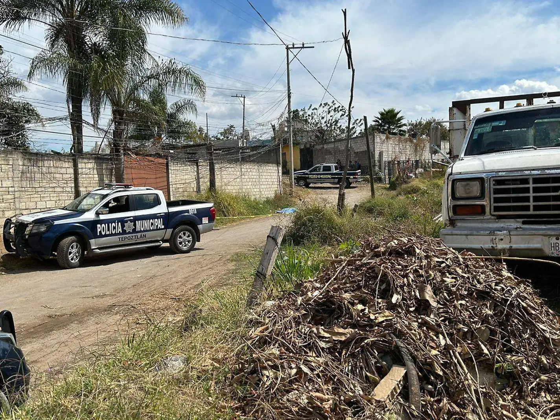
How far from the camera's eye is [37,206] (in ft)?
42.7

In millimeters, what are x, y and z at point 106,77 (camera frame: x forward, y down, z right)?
(13518, -3865, -5046)

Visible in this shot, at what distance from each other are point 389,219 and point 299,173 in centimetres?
2414

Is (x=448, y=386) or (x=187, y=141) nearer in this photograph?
(x=448, y=386)

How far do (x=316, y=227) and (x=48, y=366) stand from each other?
624cm

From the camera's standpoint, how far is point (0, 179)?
11907 mm

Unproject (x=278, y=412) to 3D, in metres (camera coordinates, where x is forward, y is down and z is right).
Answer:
(2.77, 1.20, -0.01)

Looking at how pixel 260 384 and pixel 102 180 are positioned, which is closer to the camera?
pixel 260 384

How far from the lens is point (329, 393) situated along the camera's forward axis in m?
2.84

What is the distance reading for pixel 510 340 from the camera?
3.20m

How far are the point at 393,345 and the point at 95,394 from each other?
1.98 metres

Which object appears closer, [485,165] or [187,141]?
[485,165]

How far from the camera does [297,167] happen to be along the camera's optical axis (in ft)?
146

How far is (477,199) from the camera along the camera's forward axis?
4687mm

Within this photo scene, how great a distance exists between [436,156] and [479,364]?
3746 centimetres

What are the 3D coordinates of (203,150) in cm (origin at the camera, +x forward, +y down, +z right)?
(2059, -265, -337)

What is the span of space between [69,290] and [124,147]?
8749 mm

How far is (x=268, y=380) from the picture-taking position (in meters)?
2.96

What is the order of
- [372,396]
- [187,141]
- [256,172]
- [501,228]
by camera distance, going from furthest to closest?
1. [187,141]
2. [256,172]
3. [501,228]
4. [372,396]

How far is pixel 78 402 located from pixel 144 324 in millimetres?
2236

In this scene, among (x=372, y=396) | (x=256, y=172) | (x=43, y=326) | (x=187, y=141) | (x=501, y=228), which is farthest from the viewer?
(x=187, y=141)

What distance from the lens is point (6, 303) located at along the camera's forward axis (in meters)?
7.22

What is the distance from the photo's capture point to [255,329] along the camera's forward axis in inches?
139
